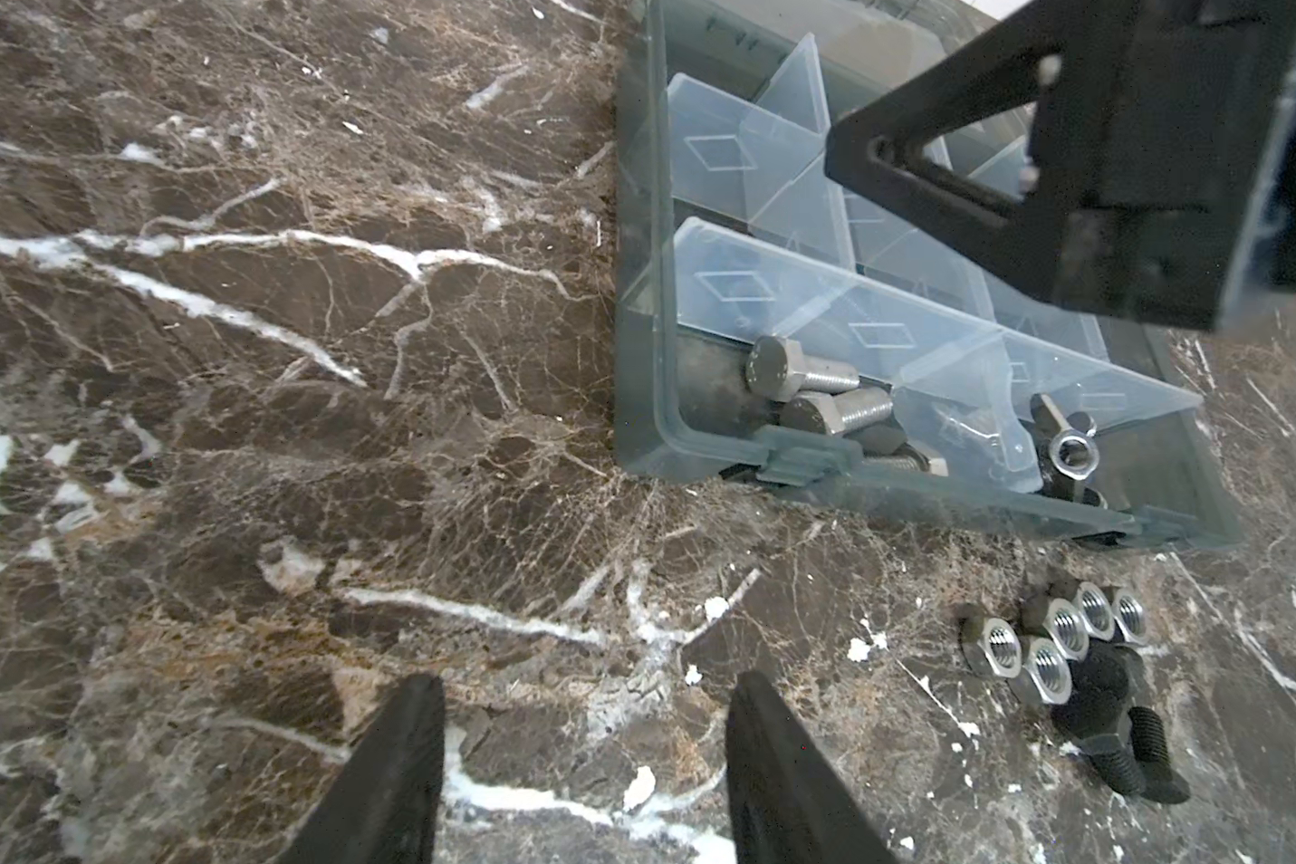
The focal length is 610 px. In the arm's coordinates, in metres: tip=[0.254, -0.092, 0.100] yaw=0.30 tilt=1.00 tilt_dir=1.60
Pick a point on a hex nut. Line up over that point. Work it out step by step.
Hex nut: at (1040, 684)
Where the gripper would land: (448, 709)
Offset right in the picture ~ 0.234 m
Offset up in the picture ~ 0.005 m
Picture right, in the arm's axes = (cos(yaw), sin(yaw)) = (cos(0.30), sin(0.30)) = (0.955, 0.296)
Picture up, in the arm's axes = (-sin(yaw), cos(yaw)) = (-0.296, 0.955)
Move = offset right * picture right + offset up * picture up = 0.234 * (0.955, 0.296) + 0.005 * (-0.296, 0.955) = (0.222, 0.074) m
Goal = tip + move = (0.254, -0.092) + (0.222, 0.074) = (0.476, -0.018) m
Length of the move = sqrt(0.222**2 + 0.074**2) = 0.234 m
Lined up before the move (within 0.02 m)? 0.234 >= 0.02, so no
